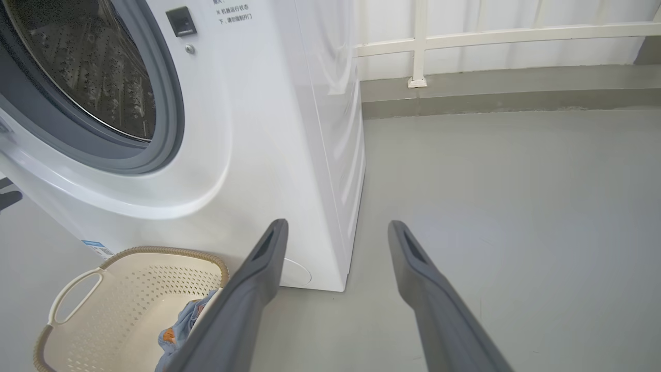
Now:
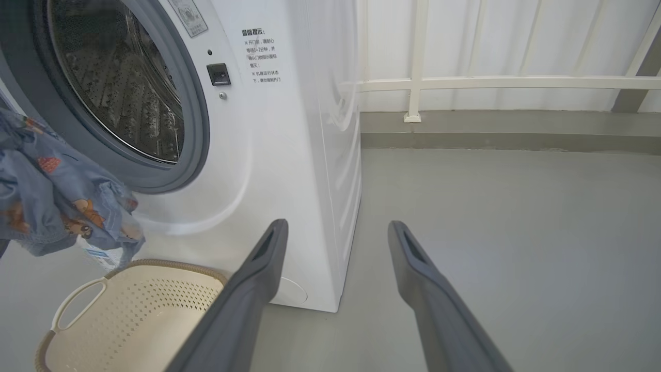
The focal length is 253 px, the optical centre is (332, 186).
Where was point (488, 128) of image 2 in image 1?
[500, 89]
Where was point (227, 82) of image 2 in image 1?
[192, 31]
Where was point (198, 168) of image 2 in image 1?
[177, 142]
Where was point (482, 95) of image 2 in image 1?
[492, 53]
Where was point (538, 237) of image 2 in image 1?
[559, 202]
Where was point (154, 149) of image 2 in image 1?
[141, 131]
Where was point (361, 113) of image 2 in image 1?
[362, 82]
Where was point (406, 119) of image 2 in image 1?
[410, 84]
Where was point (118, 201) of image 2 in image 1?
moved
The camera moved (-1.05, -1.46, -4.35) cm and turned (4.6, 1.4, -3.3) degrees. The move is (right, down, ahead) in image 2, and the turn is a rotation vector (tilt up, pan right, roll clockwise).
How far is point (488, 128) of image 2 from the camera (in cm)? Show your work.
In image 1: (500, 89)
Lens distortion: small
Without the rotation = (500, 89) rotated by (-4.6, -1.4, 3.3) degrees = (492, 122)
Disparity in y = 122 - 128 = -6 px, too small to triangulate
Depth ≈ 94.4 cm
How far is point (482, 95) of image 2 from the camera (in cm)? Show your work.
In image 1: (492, 53)
Lens distortion: small
Without the rotation = (492, 53) rotated by (-4.6, -1.4, 3.3) degrees = (484, 88)
Disparity in y = 88 - 95 = -7 px, too small to triangulate
Depth ≈ 102.6 cm
